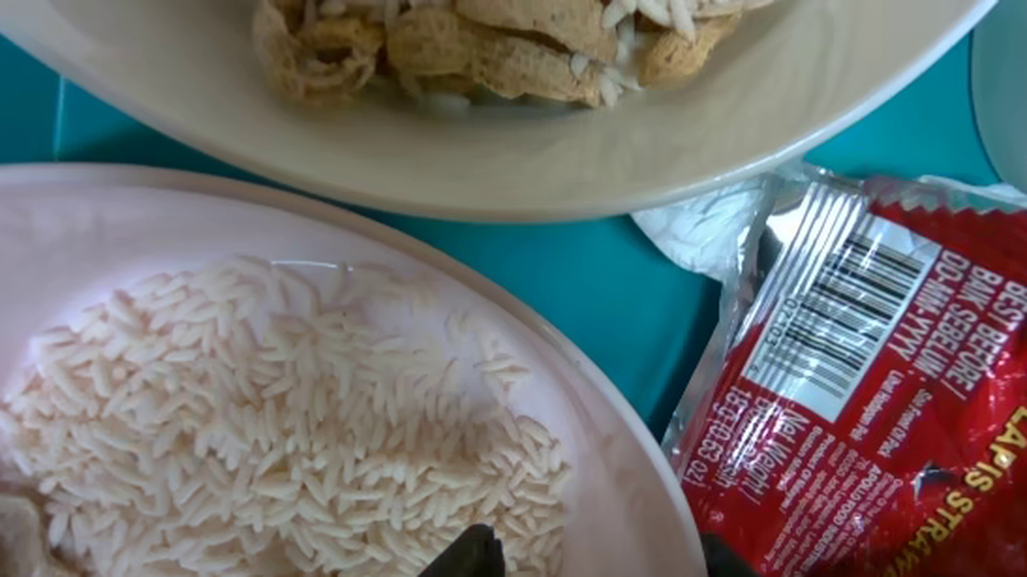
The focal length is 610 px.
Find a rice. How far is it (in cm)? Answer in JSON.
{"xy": [265, 468], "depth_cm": 9.8}
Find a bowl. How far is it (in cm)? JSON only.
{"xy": [821, 57], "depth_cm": 6.7}
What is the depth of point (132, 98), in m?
0.048
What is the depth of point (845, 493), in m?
0.102
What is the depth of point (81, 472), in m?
0.096
